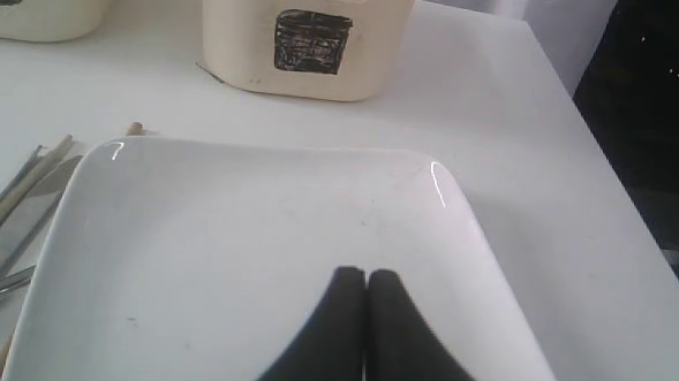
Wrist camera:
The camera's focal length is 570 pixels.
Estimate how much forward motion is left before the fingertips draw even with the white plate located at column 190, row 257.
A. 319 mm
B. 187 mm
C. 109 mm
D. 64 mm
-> B. 187 mm
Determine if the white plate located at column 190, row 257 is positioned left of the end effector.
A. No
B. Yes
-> B. Yes
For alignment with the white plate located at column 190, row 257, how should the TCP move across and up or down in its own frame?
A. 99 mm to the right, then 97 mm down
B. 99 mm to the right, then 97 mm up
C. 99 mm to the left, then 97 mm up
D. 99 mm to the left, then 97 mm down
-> D. 99 mm to the left, then 97 mm down
